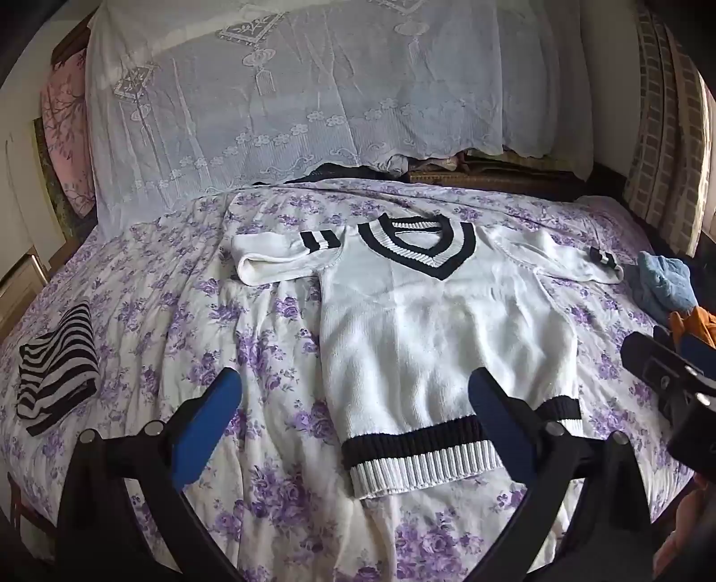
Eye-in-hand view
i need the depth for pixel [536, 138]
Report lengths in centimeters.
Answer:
63.0 centimeters
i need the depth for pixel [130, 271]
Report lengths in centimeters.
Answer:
48.3 centimeters
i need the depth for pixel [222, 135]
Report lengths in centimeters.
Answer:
68.4 centimeters
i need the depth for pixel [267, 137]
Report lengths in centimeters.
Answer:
71.4 centimeters
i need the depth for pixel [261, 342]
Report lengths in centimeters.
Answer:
31.3 centimeters
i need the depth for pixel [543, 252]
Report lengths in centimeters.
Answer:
42.5 centimeters
